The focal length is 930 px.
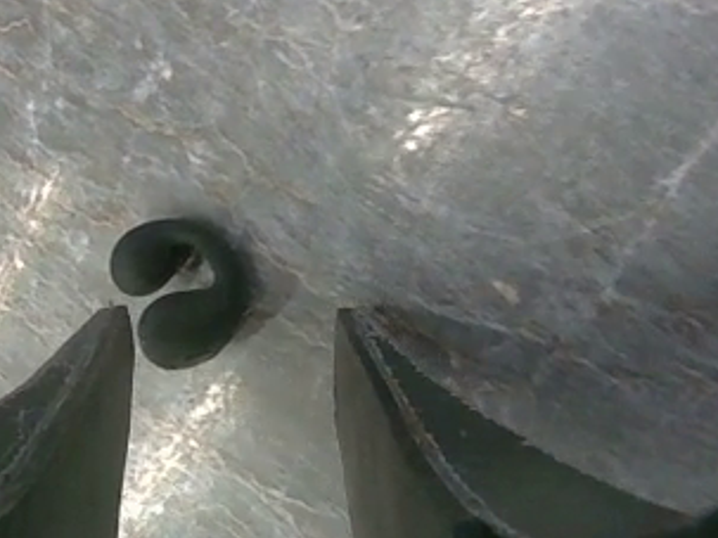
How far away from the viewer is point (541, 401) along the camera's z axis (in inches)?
5.60

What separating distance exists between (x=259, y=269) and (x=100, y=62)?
0.05 meters

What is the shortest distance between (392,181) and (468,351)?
0.03 metres

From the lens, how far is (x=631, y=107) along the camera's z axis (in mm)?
127

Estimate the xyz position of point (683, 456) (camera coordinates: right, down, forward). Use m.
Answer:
(0.044, 0.025, 0.134)

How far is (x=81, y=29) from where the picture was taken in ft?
0.55

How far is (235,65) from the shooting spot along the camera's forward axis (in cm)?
15.4

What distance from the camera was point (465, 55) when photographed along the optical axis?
5.34 inches

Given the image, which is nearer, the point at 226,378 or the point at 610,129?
the point at 610,129

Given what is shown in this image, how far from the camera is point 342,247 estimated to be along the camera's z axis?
152mm

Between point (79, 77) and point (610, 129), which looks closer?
point (610, 129)

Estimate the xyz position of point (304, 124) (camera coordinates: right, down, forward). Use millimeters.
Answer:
(-9, -24, 151)

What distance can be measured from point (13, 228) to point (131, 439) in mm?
51

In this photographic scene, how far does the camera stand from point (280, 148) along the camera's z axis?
154mm

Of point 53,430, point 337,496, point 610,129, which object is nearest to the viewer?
point 53,430

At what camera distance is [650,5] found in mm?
123

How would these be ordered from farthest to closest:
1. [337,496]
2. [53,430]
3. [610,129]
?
[337,496]
[610,129]
[53,430]

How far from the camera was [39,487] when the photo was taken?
80mm

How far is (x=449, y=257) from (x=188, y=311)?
0.05 meters

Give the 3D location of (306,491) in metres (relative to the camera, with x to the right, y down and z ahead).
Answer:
(-0.010, 0.039, 0.167)

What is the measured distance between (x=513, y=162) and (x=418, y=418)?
50 mm

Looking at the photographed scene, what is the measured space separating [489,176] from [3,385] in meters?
0.12

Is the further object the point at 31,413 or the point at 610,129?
the point at 610,129
